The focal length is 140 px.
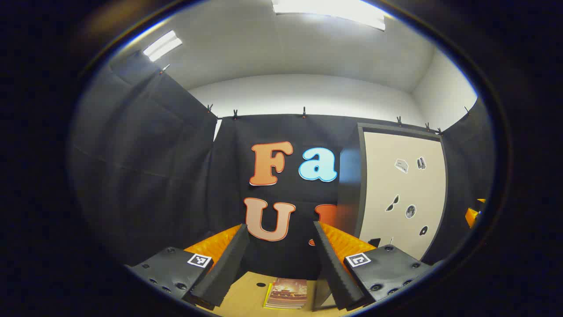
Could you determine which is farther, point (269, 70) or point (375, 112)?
point (269, 70)

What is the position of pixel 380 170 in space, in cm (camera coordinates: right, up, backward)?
(24.9, -2.8, -28.8)

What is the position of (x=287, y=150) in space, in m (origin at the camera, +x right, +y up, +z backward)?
(0.043, 0.069, -0.849)

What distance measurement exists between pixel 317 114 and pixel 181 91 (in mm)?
923

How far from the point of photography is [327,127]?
85.0cm

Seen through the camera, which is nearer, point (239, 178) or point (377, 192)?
point (377, 192)

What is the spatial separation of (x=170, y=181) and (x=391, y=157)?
91.5 centimetres

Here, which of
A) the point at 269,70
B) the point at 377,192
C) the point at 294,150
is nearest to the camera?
the point at 377,192

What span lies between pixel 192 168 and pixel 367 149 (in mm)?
865

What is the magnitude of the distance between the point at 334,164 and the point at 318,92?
3.797ft

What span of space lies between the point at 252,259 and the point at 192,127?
1017 millimetres

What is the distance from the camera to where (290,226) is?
679 millimetres

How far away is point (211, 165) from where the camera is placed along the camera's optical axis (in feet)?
2.857

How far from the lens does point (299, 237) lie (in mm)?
644

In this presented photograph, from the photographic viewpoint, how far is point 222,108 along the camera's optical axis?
1590mm

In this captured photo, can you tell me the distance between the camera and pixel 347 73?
4.551 feet

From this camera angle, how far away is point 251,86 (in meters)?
1.631

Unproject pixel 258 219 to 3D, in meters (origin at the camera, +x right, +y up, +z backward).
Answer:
(-0.125, -0.378, -0.735)

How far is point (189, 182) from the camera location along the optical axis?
686 millimetres

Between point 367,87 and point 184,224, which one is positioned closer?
point 184,224

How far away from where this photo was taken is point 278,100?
4.828ft

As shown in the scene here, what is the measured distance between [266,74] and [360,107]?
1.383 meters

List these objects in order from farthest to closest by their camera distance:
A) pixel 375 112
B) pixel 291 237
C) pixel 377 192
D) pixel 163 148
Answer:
pixel 375 112 → pixel 291 237 → pixel 163 148 → pixel 377 192
